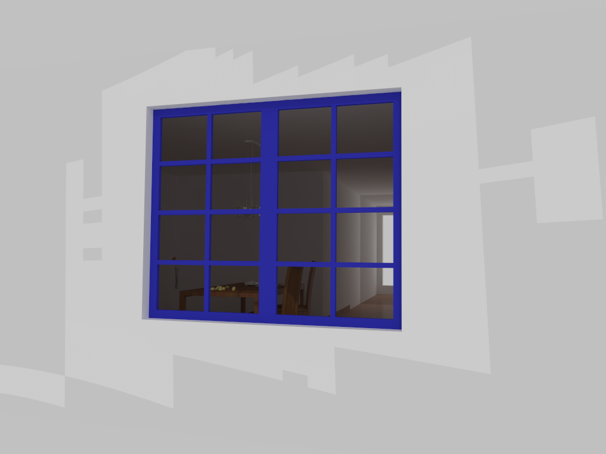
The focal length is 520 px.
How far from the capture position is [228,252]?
895 centimetres

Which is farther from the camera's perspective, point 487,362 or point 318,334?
point 318,334

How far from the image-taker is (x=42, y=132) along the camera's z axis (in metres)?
3.77

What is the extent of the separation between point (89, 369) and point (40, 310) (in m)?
0.57

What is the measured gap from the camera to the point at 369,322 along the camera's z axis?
316cm

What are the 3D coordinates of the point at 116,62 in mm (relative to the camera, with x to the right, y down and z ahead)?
(-1291, -1136, 3629)

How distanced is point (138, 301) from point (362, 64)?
2.09m

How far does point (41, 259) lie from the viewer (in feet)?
12.2

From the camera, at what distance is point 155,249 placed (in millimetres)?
3567

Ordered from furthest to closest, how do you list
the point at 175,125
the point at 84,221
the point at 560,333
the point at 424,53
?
the point at 175,125 > the point at 84,221 > the point at 424,53 > the point at 560,333

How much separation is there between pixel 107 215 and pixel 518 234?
262cm

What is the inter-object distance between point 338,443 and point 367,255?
10.2m

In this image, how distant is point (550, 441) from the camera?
279cm

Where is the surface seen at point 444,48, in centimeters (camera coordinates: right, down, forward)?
(82, -104, 304)

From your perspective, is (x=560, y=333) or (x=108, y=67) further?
(x=108, y=67)

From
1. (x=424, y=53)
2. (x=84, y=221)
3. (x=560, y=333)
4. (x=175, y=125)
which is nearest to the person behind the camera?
(x=560, y=333)

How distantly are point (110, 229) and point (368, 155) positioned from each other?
181 centimetres

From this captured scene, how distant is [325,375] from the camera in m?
3.13

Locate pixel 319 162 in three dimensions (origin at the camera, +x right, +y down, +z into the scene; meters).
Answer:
(0.24, -0.96, 7.75)

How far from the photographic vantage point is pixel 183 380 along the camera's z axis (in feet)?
11.1

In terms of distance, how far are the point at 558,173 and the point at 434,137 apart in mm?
689

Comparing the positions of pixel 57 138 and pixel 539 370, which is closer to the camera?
pixel 539 370

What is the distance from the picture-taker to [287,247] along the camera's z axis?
8.67 meters
